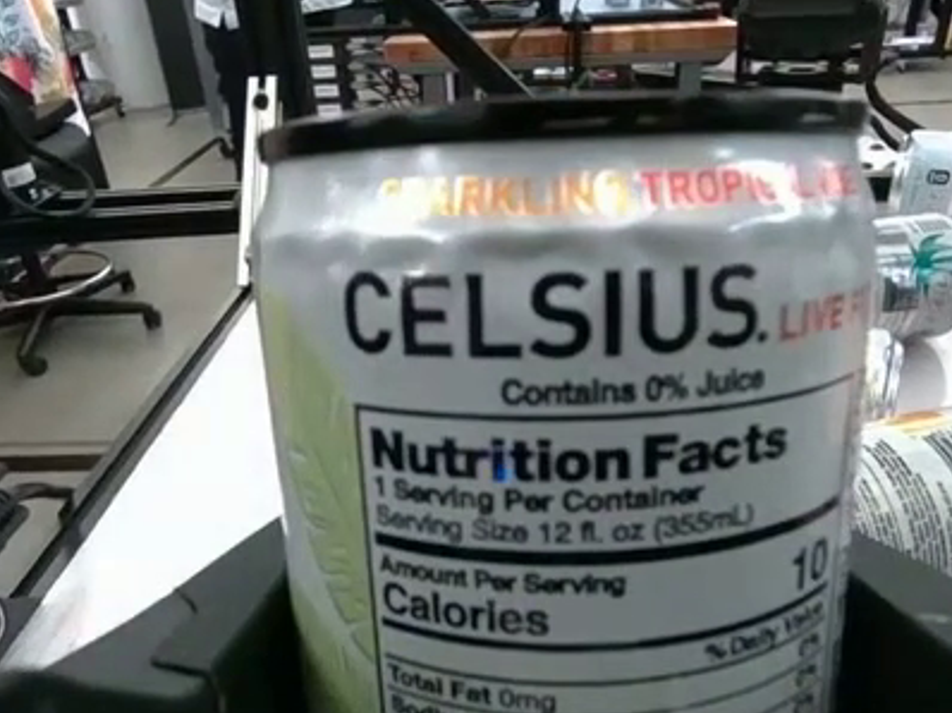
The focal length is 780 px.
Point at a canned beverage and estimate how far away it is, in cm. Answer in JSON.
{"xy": [926, 252], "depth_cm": 32.7}
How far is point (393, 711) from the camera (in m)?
0.066
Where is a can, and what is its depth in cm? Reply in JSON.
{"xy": [565, 295], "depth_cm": 5.4}
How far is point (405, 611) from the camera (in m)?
0.063
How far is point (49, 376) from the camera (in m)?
2.082
